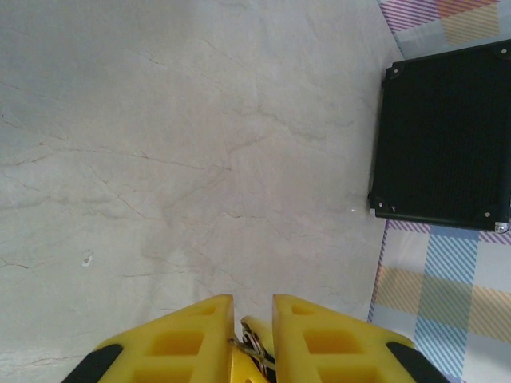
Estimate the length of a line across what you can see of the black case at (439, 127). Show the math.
Physical size ≈ 29.3 cm
Edges: (439, 54), (439, 224)
Apparent size = 224 - 54 = 170 px
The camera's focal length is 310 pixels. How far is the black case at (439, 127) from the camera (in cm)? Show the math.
Distance = focal length · physical size / apparent size = 310 · 29.3 / 170 = 53.4 cm
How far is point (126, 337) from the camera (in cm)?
6.6
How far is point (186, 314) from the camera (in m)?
0.08
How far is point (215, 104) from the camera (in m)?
0.31
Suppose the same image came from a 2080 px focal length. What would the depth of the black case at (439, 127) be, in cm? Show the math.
Distance = focal length · physical size / apparent size = 2080 · 29.3 / 170 = 358.5 cm
